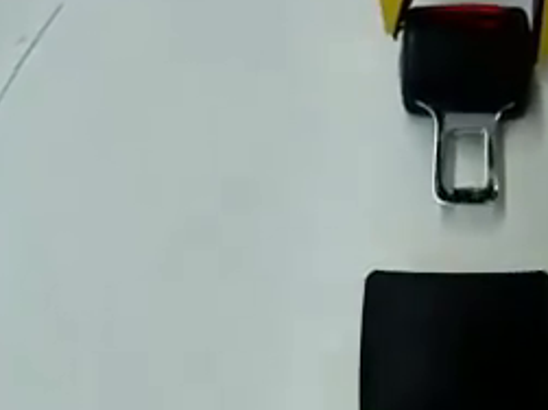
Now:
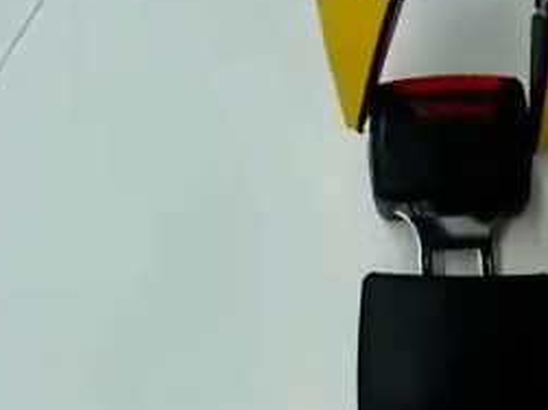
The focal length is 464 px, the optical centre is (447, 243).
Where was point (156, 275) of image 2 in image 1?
[162, 272]
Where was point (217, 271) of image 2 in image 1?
[223, 268]
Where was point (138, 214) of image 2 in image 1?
[146, 212]
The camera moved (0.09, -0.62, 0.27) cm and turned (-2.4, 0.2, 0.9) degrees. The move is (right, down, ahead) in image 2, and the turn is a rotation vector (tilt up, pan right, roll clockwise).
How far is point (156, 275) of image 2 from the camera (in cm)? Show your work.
Same point in image 1: (162, 272)
Lens distortion: too large to triangulate
Depth ~ 15.1 cm
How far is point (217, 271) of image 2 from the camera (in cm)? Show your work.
Same point in image 1: (223, 268)
Lens distortion: too large to triangulate
Depth ~ 15.2 cm
